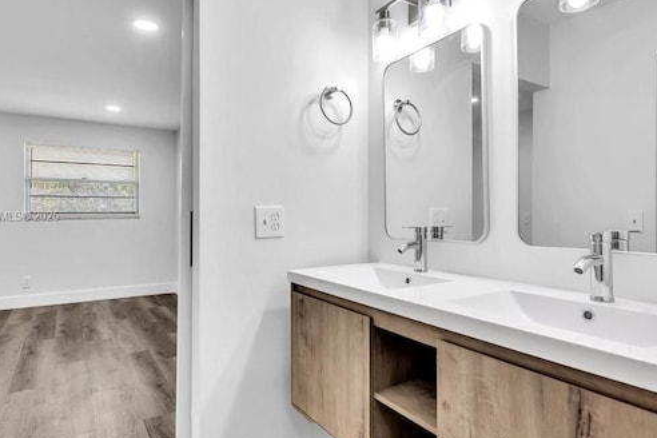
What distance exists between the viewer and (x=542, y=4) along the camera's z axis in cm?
127

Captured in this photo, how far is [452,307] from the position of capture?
3.15ft

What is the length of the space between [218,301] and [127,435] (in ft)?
3.74

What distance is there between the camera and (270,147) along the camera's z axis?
1.67 m

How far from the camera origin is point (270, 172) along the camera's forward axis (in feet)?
5.47

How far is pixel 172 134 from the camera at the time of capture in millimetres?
5758

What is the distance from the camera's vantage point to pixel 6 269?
4.69 m

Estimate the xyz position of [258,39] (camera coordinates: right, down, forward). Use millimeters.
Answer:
(-290, -740, 1634)

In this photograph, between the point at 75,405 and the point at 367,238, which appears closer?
the point at 367,238

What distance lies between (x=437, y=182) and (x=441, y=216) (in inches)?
5.7

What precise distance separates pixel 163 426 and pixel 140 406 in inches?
12.3

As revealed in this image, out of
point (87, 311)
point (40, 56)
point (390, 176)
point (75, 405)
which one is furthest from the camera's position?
point (87, 311)

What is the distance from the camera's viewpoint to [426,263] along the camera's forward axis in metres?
1.63

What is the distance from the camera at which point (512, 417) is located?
812 mm

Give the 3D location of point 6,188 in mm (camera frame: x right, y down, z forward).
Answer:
(-3860, -360, 4659)

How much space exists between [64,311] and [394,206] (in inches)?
180

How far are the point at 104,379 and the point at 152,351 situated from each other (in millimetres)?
585

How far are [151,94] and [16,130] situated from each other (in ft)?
6.90

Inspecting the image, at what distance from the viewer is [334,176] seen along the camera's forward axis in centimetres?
186

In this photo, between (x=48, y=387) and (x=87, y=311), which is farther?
(x=87, y=311)

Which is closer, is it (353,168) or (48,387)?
(353,168)

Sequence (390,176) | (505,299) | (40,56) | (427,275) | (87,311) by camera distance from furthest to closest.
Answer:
(87,311)
(40,56)
(390,176)
(427,275)
(505,299)

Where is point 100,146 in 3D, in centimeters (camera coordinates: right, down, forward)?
(-305, -97, 525)
